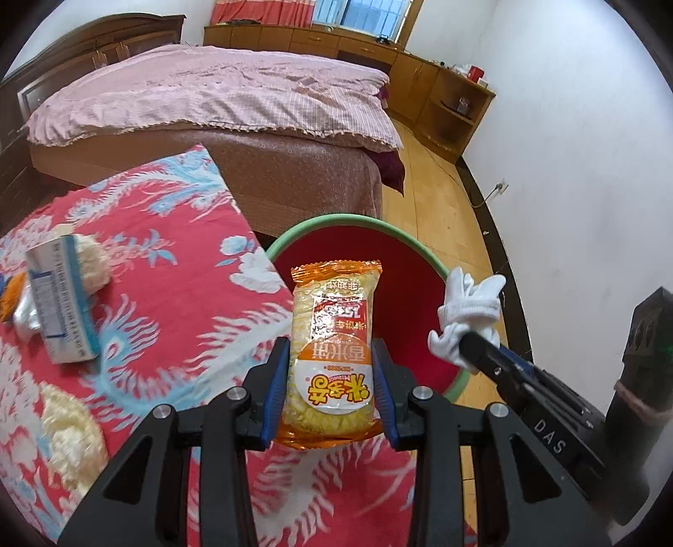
**Question:** Camera distance of the red phoenix-print cloth near <168, 303>? Measure in centimeters. Return JSON.
**Answer:** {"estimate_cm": 17.3}

**Question:** distance the bed near <219, 93> and the red phoenix-print cloth near <168, 303>
Measure in centimeters. Return JSON.
**Answer:** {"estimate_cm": 73.7}

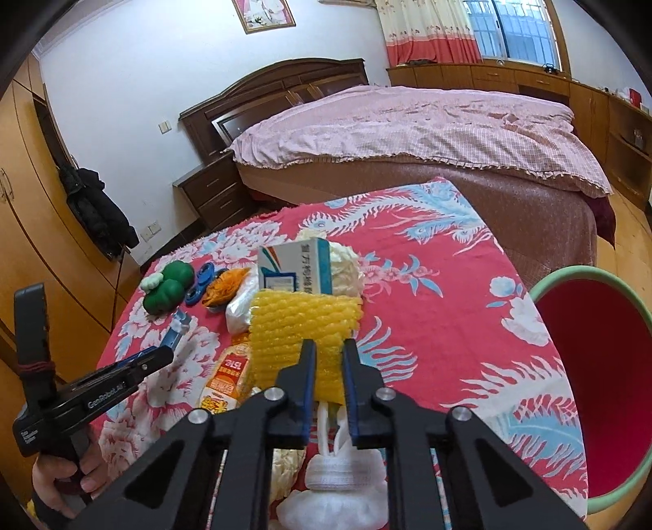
**Question:** Camera distance of the point at <214, 222>? Measure in centimeters. Return JSON.
**Answer:** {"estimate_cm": 161.8}

**Question:** distance the point at <145, 428> and the point at <470, 91>
Measure in centimeters. Return JSON.
**Answer:** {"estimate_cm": 240.2}

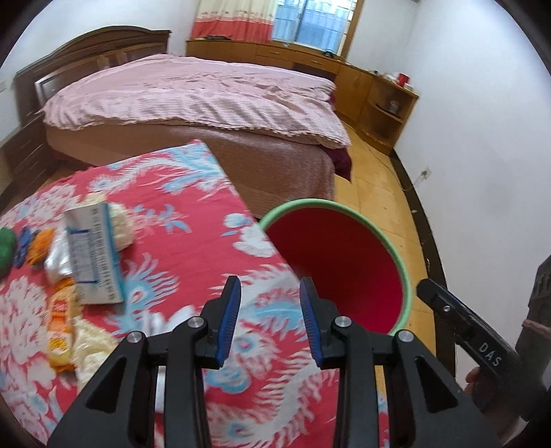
**Question:** Camera distance of the floor near <378, 179>? Measure in centimeters. Return JSON.
**Answer:** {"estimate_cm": 159.4}

**Question:** distance the tabletop near <193, 220> and the bin near <404, 273>
Measure in centimeters. Return JSON.
**Answer:** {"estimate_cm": 30.4}

